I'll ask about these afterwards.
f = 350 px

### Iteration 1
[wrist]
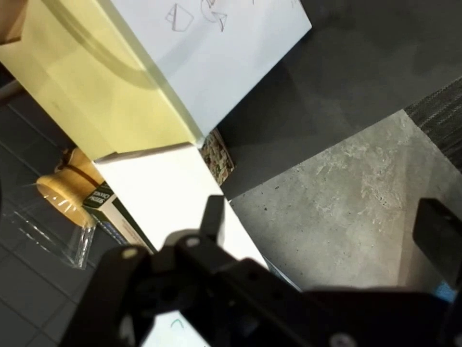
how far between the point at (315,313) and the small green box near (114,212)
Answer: Somewhere around 12.2 inches.

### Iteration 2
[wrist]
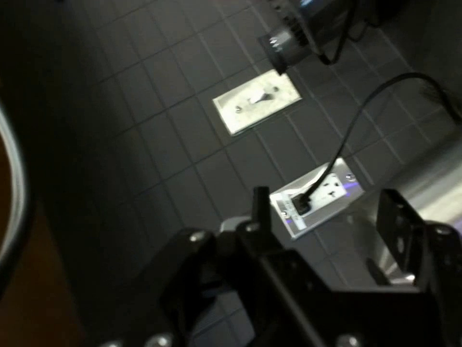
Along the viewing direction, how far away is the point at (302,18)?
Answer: 13.3 inches.
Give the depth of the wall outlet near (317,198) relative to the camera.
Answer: Roughly 17.2 inches.
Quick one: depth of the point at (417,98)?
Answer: It's 17.9 inches away.
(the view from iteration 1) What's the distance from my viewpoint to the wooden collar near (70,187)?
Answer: About 17.4 inches.
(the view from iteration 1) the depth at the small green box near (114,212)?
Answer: About 14.0 inches.
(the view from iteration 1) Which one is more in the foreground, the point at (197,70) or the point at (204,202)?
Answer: The point at (197,70), I think.
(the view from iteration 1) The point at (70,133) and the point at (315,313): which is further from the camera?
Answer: I'd go with the point at (70,133).
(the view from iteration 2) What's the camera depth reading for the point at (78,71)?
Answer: 23.0 inches.
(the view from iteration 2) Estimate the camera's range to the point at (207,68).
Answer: Estimated at 21.2 inches.
